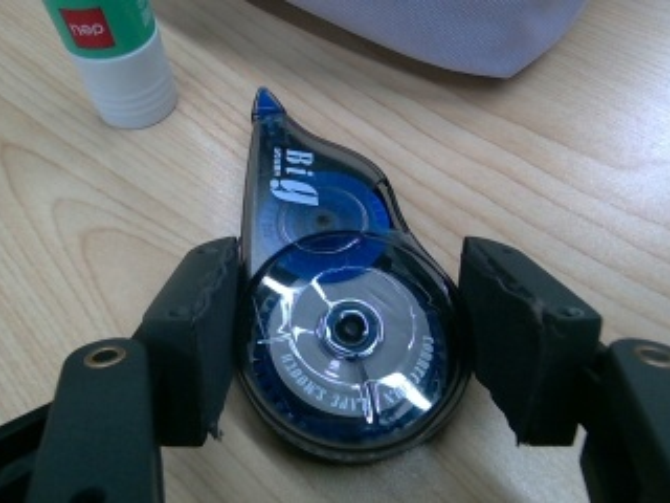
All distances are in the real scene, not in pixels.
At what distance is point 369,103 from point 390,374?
9.7 centimetres

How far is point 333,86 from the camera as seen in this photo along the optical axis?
0.495ft

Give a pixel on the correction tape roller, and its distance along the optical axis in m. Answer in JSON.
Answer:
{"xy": [346, 315], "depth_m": 0.081}

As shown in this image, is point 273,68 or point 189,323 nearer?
point 189,323

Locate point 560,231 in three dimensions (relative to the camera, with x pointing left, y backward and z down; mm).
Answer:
(-60, -125, -5)

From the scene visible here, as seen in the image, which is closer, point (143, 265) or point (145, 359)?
point (145, 359)

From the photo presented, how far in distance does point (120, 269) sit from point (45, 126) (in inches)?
2.42

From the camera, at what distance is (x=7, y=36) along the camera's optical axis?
0.523 feet

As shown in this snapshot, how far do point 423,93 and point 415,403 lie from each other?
10.8cm

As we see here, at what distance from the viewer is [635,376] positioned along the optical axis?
0.061 meters

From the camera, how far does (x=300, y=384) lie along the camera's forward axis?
7.8 centimetres

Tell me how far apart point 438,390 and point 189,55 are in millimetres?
139

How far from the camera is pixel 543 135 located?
0.143 meters

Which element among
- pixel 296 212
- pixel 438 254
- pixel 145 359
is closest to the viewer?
pixel 145 359

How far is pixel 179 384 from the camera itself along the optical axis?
2.60 inches

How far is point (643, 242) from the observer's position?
0.124 m

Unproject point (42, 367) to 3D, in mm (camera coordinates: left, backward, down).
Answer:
(67, -101, 27)

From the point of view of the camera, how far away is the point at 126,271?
114 millimetres
